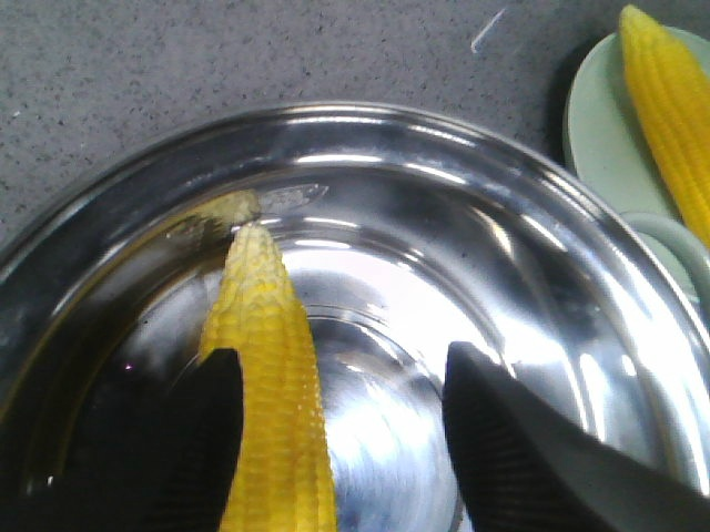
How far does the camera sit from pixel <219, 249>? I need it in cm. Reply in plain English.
The range from the camera to pixel <219, 249> is 20.7 cm.
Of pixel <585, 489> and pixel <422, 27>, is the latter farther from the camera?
Yes.
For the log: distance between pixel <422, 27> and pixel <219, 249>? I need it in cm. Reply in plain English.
The actual distance between pixel <422, 27> and pixel <219, 249> is close to 23.6 cm.
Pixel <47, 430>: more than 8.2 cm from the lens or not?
Yes.
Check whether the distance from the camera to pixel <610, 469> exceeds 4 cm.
Yes.
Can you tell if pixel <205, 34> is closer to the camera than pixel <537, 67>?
Yes.
